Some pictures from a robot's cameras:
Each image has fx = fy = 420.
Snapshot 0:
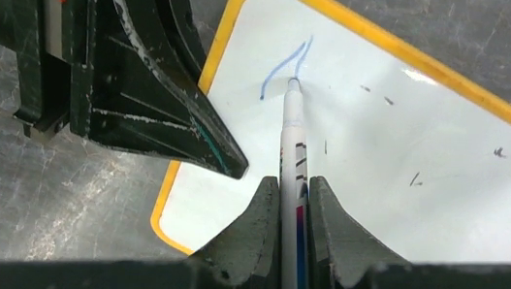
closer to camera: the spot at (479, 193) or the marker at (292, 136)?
The marker at (292, 136).
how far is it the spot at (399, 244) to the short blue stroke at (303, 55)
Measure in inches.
4.7 inches.
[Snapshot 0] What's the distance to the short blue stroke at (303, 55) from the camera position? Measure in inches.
6.8 inches.
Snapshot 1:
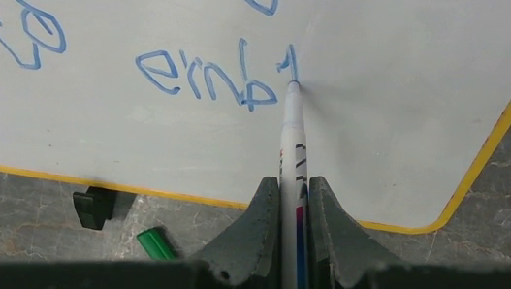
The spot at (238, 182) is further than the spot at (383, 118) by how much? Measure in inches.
2.4 inches.
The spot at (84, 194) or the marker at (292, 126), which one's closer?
The marker at (292, 126).
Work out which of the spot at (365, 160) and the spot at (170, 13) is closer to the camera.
The spot at (170, 13).
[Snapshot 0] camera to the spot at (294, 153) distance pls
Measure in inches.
6.0 inches.
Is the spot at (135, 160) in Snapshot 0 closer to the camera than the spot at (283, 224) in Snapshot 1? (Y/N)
N.
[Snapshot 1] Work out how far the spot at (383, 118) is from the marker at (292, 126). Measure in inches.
2.0 inches.
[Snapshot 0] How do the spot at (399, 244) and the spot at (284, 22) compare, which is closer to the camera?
The spot at (284, 22).
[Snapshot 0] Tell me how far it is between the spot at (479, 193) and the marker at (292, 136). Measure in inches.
3.8 inches.
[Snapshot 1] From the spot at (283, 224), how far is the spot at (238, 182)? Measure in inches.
5.6 inches.
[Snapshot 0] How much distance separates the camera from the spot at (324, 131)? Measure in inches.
7.6 inches.
